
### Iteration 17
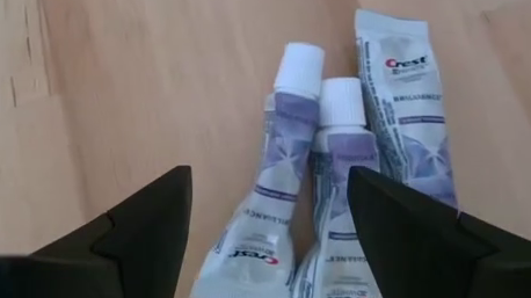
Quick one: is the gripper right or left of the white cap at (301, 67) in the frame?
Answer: Left.

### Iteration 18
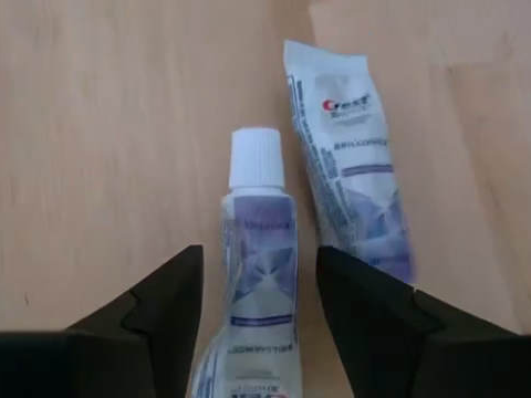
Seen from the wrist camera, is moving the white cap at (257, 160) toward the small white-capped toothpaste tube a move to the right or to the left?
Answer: Right.
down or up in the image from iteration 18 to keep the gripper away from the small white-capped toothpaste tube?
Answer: Down.
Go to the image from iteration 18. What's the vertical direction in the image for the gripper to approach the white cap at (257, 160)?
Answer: Up.
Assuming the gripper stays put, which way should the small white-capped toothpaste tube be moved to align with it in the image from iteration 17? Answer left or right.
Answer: Left.
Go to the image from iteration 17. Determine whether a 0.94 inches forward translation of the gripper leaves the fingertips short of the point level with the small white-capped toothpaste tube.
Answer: Yes.
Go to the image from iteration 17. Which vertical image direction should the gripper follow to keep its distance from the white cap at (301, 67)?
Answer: Down.
